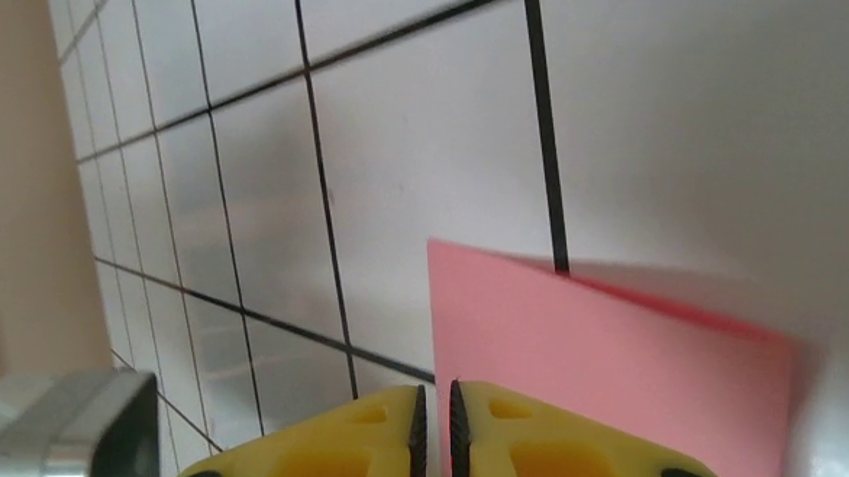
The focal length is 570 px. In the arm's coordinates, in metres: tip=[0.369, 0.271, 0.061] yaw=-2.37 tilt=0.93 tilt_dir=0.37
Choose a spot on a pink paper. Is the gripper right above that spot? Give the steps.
Pink paper: at (686, 379)
Spot straight below the gripper: (602, 340)
Error right in the picture ≈ 0.017 m
Error up in the picture ≈ -0.003 m
Picture right, in the arm's axes = (cos(yaw), sin(yaw)) = (cos(-2.37), sin(-2.37)) = (-0.717, -0.697)
Picture up, in the arm's axes = (-sin(yaw), cos(yaw)) = (0.697, -0.717)
Move = error right * picture right + error up * picture up = 0.017 * (-0.717, -0.697) + (-0.003) * (0.697, -0.717) = (-0.014, -0.010) m
Goal = tip + move = (0.369, 0.271) + (-0.014, -0.010) = (0.355, 0.261) m
Distance to move = sqrt((-0.014)^2 + (-0.010)^2) = 0.017 m
Lined up (within 0.02 m)? 0.017 < 0.02, so yes
